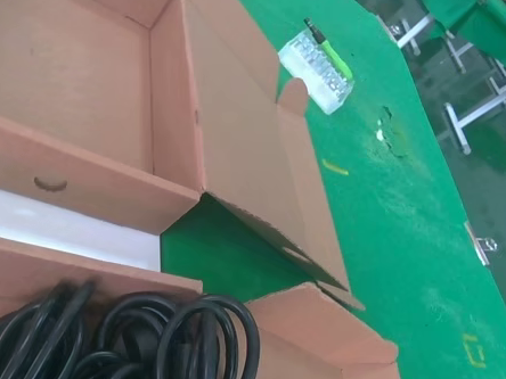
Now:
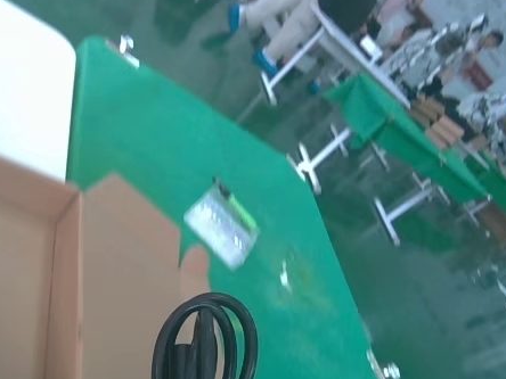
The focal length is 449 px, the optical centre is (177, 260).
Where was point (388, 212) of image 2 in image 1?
[459, 118]
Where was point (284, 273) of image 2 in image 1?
[379, 130]
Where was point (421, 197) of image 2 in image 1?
[498, 103]
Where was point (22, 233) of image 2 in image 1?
[116, 34]
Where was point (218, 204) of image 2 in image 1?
[313, 46]
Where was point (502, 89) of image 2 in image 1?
out of view
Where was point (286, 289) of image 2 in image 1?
[382, 146]
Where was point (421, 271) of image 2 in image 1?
[489, 185]
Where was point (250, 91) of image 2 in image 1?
out of view
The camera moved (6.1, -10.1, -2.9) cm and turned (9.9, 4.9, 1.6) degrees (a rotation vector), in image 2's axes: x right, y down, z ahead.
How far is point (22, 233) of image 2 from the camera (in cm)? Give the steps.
Same point in image 1: (116, 34)
Lens distortion: small
Corrected for the turn = (116, 34) rotated by (-9.9, -4.9, -1.6) degrees = (77, 124)
Shift in y = 124 - 233 = -109 px
Pixels from centre = 124 - 260 = -136 px
Depth = (focal length · move down - pixels from centre · move ahead) / shift = (449 · (-10.1) - (-136) · (-2.9)) / (-109) = (-4534.9 - 394.4) / (-109) = -4929.3 / (-109) = 45.2 cm
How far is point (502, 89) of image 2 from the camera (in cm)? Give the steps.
Same point in image 1: out of view, so can't triangulate
Depth by eye ≈ 476.5 cm
